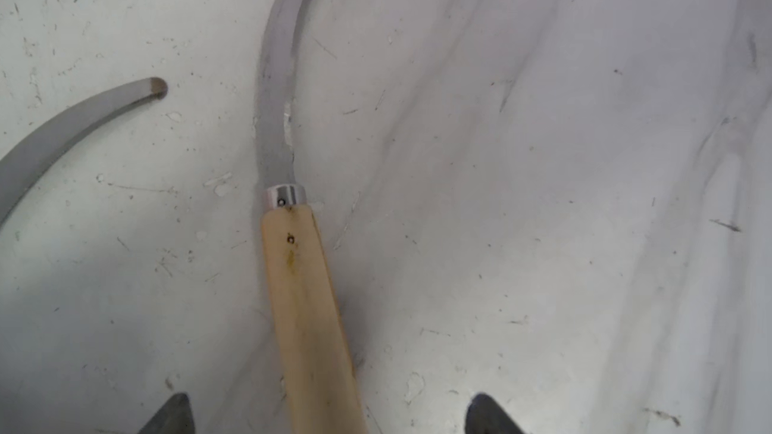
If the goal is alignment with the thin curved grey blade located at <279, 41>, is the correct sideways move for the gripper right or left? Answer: Left.
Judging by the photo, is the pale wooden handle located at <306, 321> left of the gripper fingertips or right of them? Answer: Left.
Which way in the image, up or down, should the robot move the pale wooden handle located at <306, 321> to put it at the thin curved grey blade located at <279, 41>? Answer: Up.
